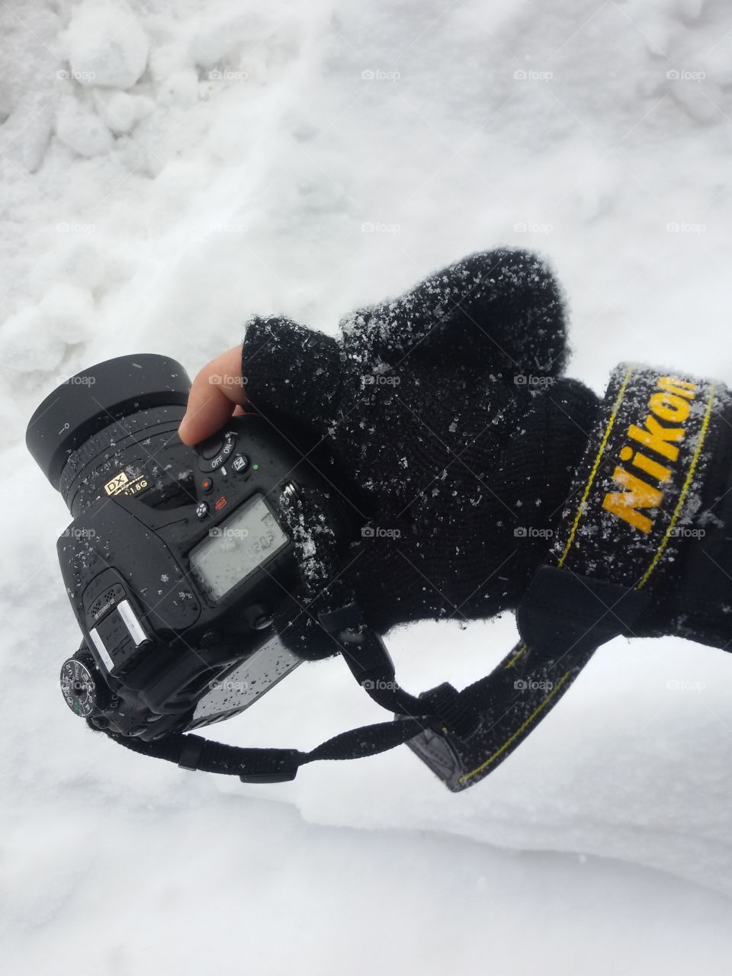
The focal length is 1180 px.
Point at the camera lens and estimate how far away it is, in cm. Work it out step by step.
Position in the image: (110, 428)
Edge pixels: (47, 476), (184, 369)
Size in the image = √((184 − 47)² + (476 − 369)²) = 174 px
Physical size ≈ 7.5 cm
Depth = focal length × physical size / size in the image = 1180 × 7.5 / 174 = 50.9 cm
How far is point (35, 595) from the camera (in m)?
0.680
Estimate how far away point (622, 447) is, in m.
0.361
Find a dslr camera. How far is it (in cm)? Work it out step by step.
Position in the image: (173, 547)
Edge pixels: (146, 354), (194, 726)
Size in the image = √((194 − 146)² + (726 − 354)²) = 375 px
Physical size ≈ 14.3 cm
Depth = focal length × physical size / size in the image = 1180 × 14.3 / 375 = 45.0 cm
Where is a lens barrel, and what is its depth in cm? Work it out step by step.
Position in the image: (101, 404)
Edge pixels: (27, 447), (176, 361)
Size in the image = √((176 − 27)² + (447 − 361)²) = 172 px
Physical size ≈ 7.5 cm
Depth = focal length × physical size / size in the image = 1180 × 7.5 / 172 = 51.5 cm
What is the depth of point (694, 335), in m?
0.685
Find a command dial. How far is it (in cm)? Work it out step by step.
Position in the image: (80, 686)
Edge pixels: (72, 658), (87, 717)
Size in the image = √((87 − 72)² + (717 − 658)²) = 61 px
Physical size ≈ 2.4 cm
Depth = focal length × physical size / size in the image = 1180 × 2.4 / 61 = 46.4 cm
